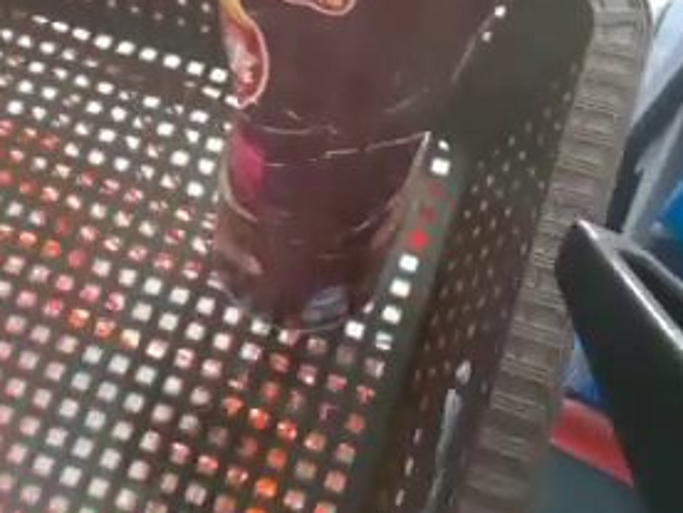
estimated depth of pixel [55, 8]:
0.351 metres
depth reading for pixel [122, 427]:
0.295 metres
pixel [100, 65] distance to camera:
0.349 metres
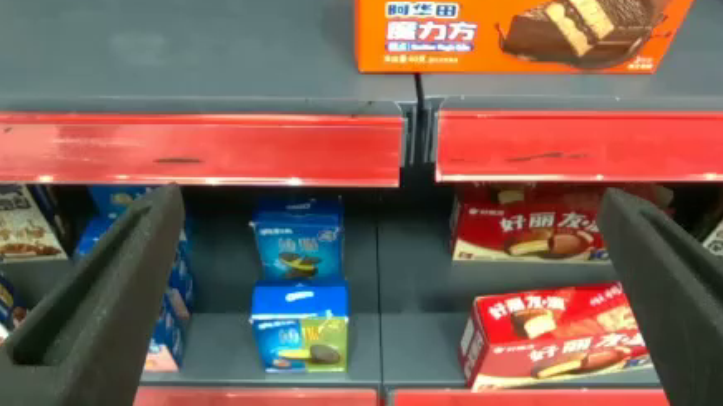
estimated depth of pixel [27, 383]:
0.071 metres
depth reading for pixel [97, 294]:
0.090 metres
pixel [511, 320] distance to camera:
0.522 metres
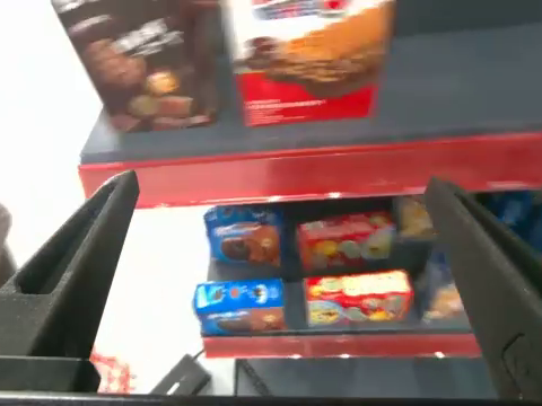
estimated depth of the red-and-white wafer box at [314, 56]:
0.234 metres
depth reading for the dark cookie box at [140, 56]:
0.227 metres
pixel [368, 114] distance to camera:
0.270 metres
